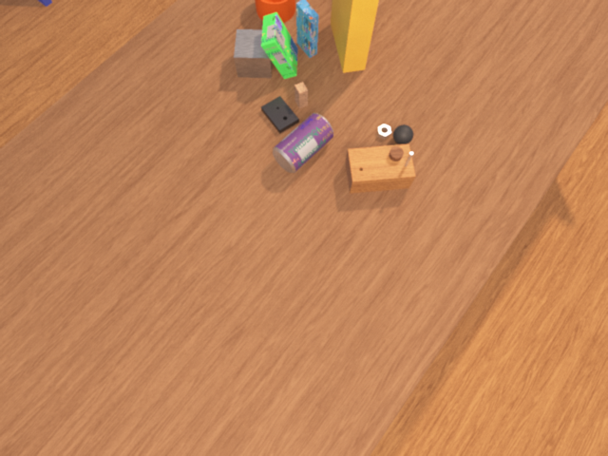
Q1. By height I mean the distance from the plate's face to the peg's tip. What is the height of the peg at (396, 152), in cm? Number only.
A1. 1.4

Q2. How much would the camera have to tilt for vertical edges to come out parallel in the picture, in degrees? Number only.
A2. 70

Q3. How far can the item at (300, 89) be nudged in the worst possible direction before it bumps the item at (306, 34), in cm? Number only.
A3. 11.1

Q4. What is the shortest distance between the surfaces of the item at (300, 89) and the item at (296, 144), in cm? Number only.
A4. 5.0

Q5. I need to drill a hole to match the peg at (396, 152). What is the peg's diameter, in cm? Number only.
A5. 2.7

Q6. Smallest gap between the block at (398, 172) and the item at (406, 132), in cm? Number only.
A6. 2.0

